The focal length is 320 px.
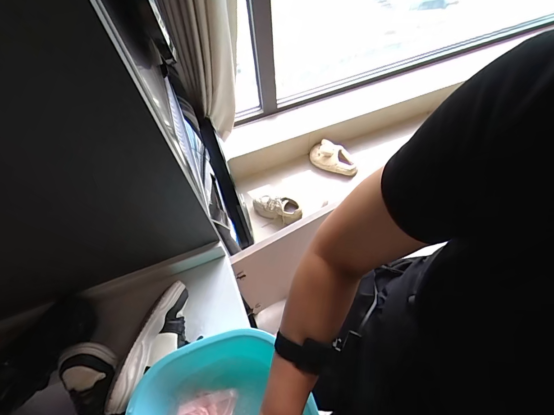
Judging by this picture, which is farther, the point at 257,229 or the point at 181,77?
the point at 257,229

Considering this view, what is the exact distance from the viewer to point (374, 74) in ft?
5.796

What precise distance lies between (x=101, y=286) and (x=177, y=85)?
0.662 meters

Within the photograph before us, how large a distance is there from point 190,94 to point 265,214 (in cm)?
72.2

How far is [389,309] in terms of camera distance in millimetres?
434

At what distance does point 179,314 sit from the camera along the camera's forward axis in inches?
23.24

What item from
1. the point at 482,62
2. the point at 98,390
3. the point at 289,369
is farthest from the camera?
the point at 482,62

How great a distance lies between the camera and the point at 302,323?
1.238 ft

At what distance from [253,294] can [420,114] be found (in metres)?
1.426

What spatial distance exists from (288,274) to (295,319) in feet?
3.620

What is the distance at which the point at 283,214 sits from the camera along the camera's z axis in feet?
5.019

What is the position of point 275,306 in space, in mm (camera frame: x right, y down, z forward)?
(-6, 432, 1395)

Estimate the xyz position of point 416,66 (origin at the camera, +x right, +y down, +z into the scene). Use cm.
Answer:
(80.5, -81.4, 185.0)

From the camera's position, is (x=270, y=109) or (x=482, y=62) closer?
(x=270, y=109)

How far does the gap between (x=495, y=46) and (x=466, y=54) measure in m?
0.334

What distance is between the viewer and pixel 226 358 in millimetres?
555

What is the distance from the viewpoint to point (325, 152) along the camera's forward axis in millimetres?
1694

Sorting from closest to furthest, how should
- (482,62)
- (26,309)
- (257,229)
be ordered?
(26,309), (257,229), (482,62)

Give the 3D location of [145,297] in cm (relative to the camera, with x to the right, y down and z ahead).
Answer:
(-28.1, 19.3, 68.5)

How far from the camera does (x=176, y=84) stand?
1008 millimetres

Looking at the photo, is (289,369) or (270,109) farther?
(270,109)

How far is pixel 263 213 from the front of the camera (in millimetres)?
1592

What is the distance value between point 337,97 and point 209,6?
45.74 inches
